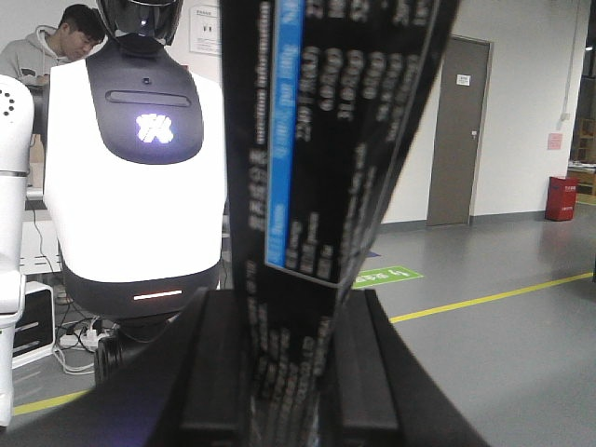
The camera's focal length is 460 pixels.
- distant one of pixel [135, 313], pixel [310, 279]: pixel [135, 313]
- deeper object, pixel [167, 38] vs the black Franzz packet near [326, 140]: pixel [167, 38]
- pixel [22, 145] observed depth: 72 cm
